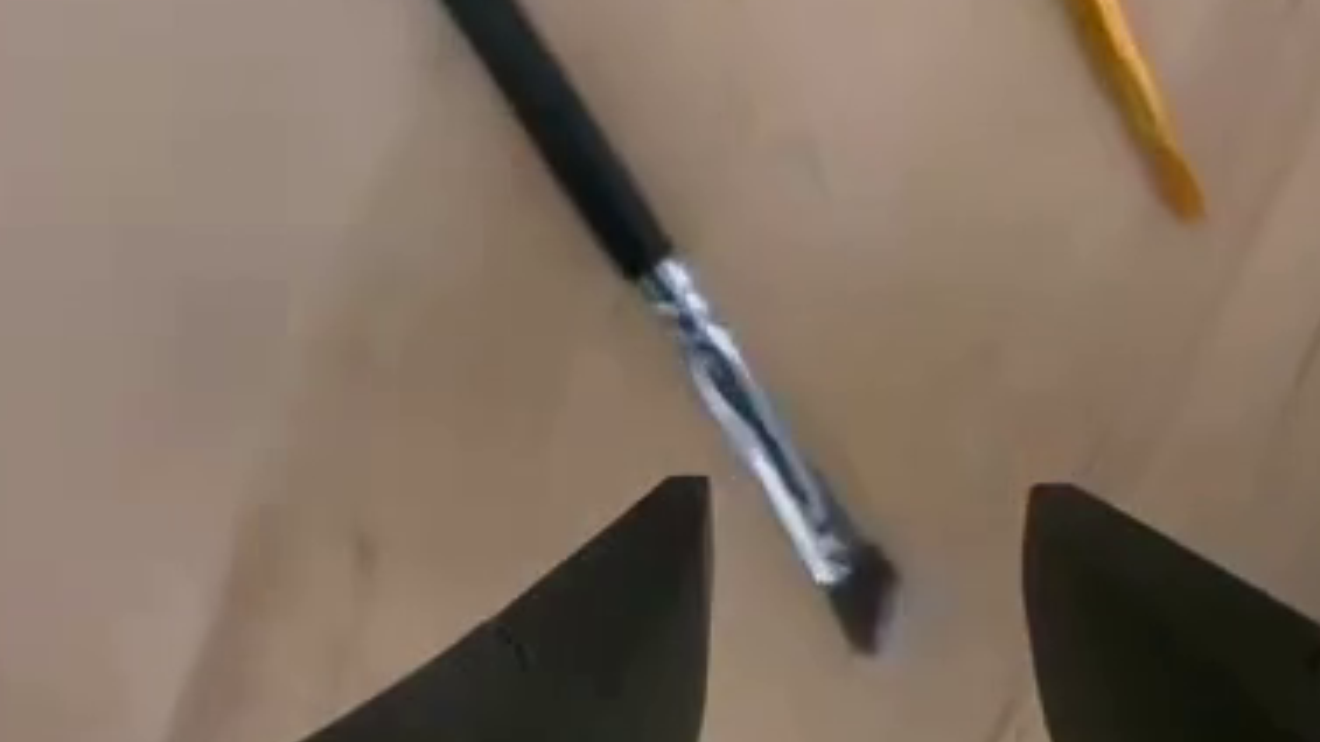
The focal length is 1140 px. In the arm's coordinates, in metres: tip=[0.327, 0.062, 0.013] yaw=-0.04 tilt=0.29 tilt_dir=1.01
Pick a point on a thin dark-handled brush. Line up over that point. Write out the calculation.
Thin dark-handled brush: pixel (842, 558)
Where the gripper would land: (844, 552)
Gap right in the picture ≈ 0.000 m
Gap up in the picture ≈ 0.000 m
Picture right, in the arm's axes = (cos(yaw), sin(yaw)) = (cos(-0.04), sin(-0.04)) = (0.999, -0.040)
Picture up, in the arm's axes = (-sin(yaw), cos(yaw)) = (0.040, 0.999)
Move = gap right · picture right + gap up · picture up = 0.000 · (0.999, -0.040) + 0.000 · (0.040, 0.999) = (0.000, 0.000) m
Goal = tip + move = (0.327, 0.062) + (0.000, 0.000) = (0.327, 0.062) m
Distance to move = √(0.000² + 0.000²) = 0.000 m
Lined up already (within 0.02 m)? 0.000 < 0.02, so yes
